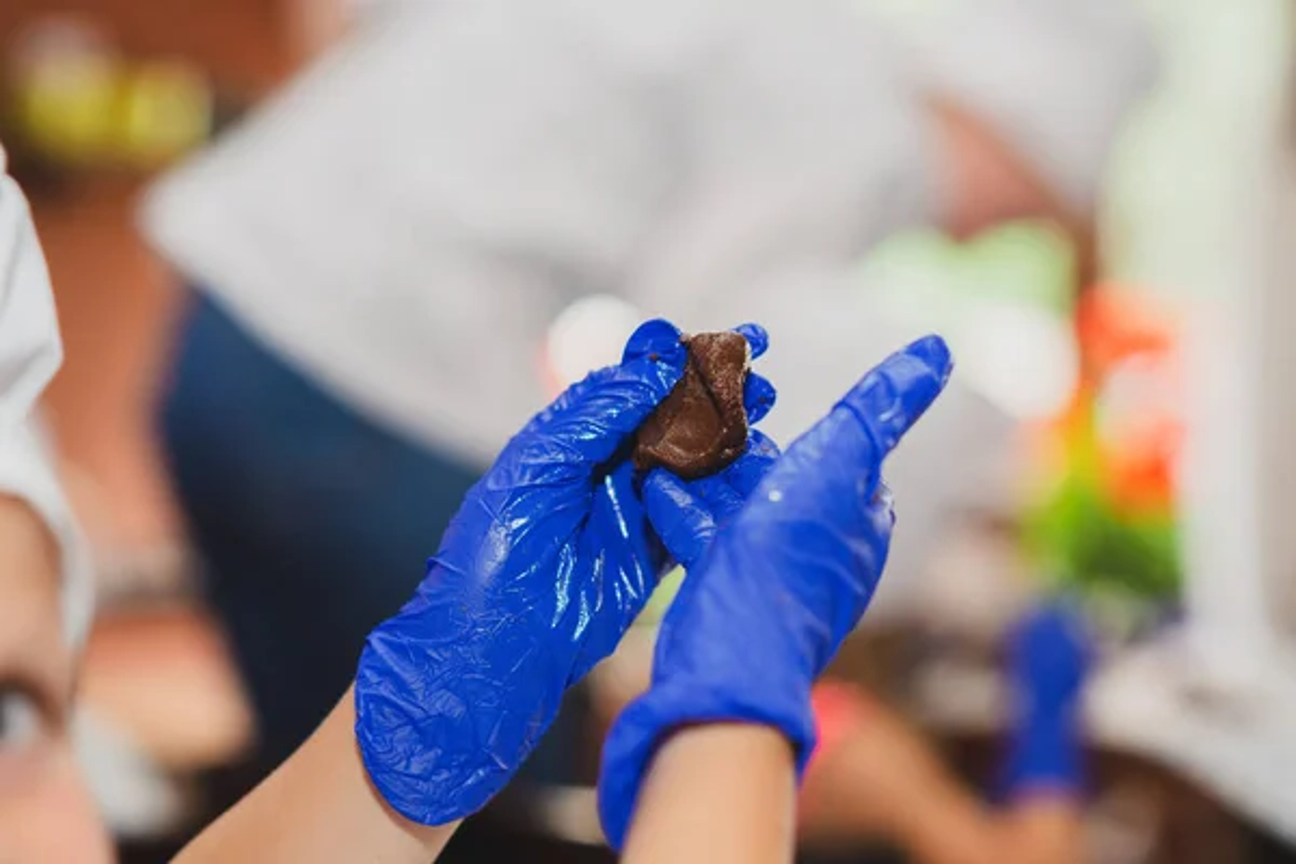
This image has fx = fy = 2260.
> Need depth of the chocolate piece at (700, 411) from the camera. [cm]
about 75.6 centimetres
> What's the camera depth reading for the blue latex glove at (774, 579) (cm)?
about 71.2 centimetres
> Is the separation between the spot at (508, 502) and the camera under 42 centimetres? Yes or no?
no
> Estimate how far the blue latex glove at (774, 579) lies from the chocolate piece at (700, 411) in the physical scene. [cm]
about 7.3 centimetres
